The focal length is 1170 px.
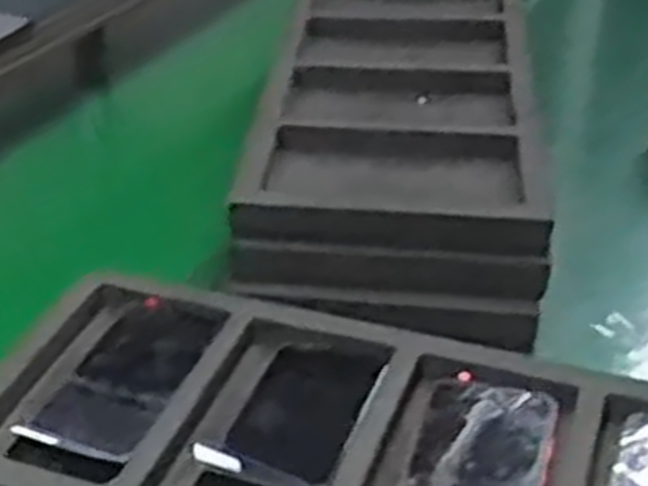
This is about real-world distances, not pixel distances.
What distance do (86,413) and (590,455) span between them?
0.307 m

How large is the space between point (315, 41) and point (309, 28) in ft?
0.051

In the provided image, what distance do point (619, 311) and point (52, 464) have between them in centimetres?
42.5

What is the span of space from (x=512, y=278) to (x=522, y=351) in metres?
0.059

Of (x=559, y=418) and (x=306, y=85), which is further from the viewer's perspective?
(x=306, y=85)

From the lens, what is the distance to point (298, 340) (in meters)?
0.795

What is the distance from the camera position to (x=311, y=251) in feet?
2.713

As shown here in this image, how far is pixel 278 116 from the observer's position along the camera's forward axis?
96.5cm

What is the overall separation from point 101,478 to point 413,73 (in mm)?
492

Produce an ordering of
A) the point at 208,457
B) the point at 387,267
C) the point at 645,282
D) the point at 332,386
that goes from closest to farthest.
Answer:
the point at 208,457 → the point at 332,386 → the point at 387,267 → the point at 645,282

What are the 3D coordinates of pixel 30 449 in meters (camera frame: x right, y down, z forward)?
(-0.174, 0.122, 0.682)

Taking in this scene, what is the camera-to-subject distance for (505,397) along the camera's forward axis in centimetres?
73.2

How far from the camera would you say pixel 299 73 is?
3.225 ft

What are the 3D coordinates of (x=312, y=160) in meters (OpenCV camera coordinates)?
(-0.009, -0.063, 0.888)

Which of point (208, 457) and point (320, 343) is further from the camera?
point (320, 343)

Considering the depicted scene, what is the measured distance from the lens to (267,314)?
0.798 m

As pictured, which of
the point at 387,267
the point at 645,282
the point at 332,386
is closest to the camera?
the point at 332,386

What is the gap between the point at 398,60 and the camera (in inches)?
41.97

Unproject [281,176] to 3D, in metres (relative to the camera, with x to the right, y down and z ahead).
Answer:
(-0.031, -0.049, 0.863)

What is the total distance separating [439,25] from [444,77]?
9.8cm

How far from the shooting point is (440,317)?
81.3cm

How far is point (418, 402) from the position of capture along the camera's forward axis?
735 mm

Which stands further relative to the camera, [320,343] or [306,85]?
[306,85]
